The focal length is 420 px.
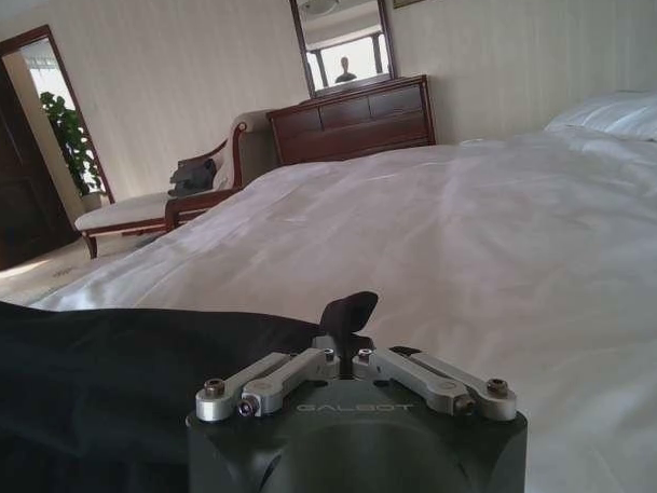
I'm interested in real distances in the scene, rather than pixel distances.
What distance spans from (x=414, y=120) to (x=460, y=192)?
230.0 centimetres

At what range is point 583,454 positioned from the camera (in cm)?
22.3

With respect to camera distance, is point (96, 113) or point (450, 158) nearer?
point (450, 158)

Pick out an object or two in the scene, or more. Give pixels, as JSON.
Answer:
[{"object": "shirt", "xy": [110, 361]}]

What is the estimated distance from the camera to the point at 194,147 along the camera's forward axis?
389.0 cm

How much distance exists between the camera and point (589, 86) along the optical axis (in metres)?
2.948

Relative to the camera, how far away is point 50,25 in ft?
12.569

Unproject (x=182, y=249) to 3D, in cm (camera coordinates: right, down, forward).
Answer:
(-28.6, 0.7, 82.4)

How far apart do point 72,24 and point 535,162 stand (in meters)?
4.441

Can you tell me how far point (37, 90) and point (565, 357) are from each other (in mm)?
5409

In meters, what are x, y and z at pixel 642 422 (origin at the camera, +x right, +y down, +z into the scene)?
(0.171, 0.096, 0.232)

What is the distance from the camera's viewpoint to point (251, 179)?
3.200 m

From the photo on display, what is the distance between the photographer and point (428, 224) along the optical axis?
0.623 meters

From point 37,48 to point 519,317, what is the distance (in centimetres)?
519.2

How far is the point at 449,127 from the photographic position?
10.762 feet

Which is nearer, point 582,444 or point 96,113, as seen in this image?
point 582,444

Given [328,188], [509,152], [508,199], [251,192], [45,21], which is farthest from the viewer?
[45,21]

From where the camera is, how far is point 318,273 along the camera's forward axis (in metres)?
0.548
